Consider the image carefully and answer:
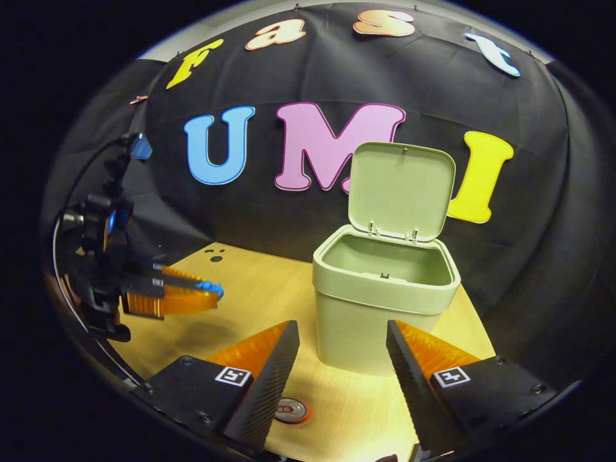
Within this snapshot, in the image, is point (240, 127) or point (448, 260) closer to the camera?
point (448, 260)

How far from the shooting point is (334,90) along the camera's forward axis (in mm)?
424

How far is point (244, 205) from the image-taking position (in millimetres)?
712

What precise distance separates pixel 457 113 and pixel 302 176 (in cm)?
47.7

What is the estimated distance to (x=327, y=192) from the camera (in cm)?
57.4

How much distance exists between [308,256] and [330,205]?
242 millimetres

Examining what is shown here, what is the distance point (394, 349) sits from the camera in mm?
105

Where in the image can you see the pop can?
[290, 409]

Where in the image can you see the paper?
[210, 289]

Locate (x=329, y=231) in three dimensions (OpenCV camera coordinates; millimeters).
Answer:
(67, 3, 643)

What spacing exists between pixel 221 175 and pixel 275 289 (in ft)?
1.537

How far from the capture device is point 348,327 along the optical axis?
0.831ft

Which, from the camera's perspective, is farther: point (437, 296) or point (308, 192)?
point (308, 192)

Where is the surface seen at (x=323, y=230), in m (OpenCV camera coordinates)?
(0.049, -0.003, 0.648)

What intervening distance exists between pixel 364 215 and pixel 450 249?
1.163 ft

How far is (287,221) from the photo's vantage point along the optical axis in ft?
2.249

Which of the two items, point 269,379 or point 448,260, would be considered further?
point 448,260

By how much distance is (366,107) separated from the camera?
41.6 centimetres

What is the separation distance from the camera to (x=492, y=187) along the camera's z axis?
37.0 cm
